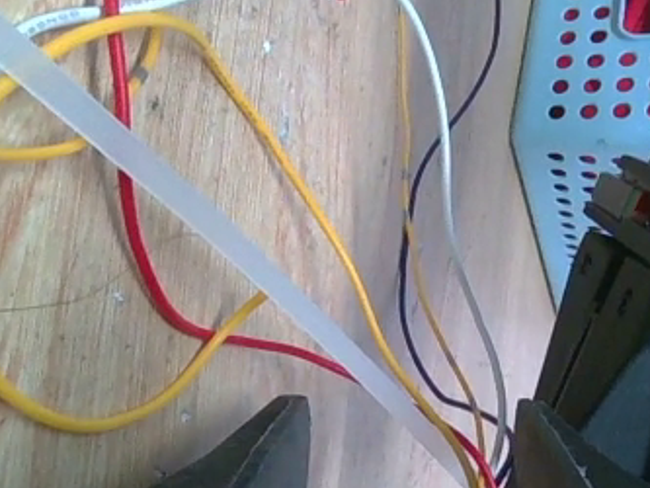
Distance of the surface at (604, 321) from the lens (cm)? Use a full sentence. From the lens, the surface at (604, 321) is about 14.4 cm away.
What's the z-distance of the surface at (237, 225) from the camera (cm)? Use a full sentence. The distance between the lens and the surface at (237, 225) is 15.0 cm.
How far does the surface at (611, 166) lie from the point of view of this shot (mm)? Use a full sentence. The estimated depth of the surface at (611, 166) from the camera is 369 mm.
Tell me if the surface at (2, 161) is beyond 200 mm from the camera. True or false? False
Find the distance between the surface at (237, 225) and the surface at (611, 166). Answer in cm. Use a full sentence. Measured point to point, the surface at (237, 225) and the surface at (611, 166) are 27.2 cm apart.
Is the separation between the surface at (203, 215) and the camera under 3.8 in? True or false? False
